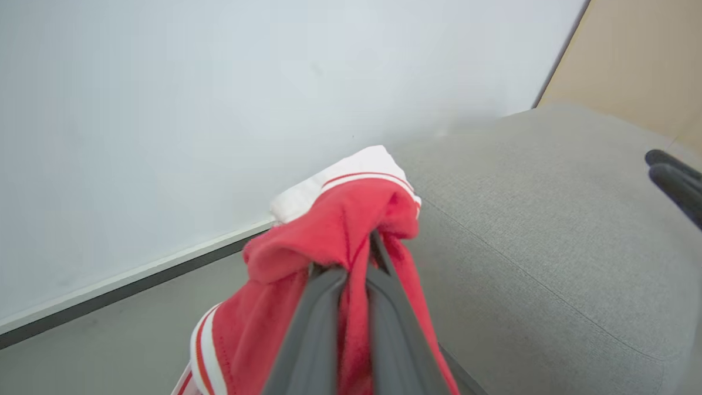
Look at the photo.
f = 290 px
please estimate depth for point (366,220)
Measure in centimeters. A rough figure will do. Say it as you would aloud. Answer: Nine centimetres.
Which of the two, point (564,134) or point (47,120), is further from the camera? Answer: Point (564,134).
What's the z-distance of point (247,226) from the camera (centimeters)? A rough figure will do. Say it as you would aloud. Answer: Seventy-one centimetres.
How far is point (247,226) from point (564,134) (centimeters)? A rough figure will do. Say it as you would aloud. Answer: Eighty-one centimetres.
Depth estimate for point (617,364), please. Measure in centimeters. A rough figure will do. Say it as you would aloud. Answer: Thirty-four centimetres.
For this image, determine the depth of point (326,147). Measure in centimeters. A rough figure will do. Say it as you would aloud. Answer: Seventy-three centimetres.
What's the distance to point (623,359) from the camera position (centimeters)? A rough figure will do. Say it as you would aloud. Answer: Thirty-four centimetres.
